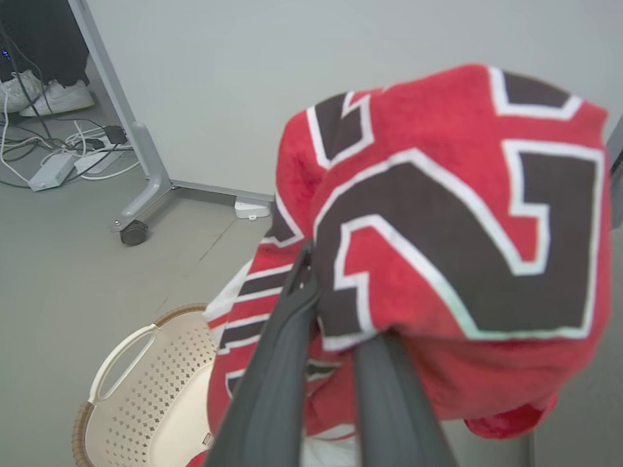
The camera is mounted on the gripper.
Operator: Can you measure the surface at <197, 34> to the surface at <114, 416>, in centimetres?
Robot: 62.3 cm
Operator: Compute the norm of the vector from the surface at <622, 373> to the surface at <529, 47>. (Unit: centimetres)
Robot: 42.9 cm
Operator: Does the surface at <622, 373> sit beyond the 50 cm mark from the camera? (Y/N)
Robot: N
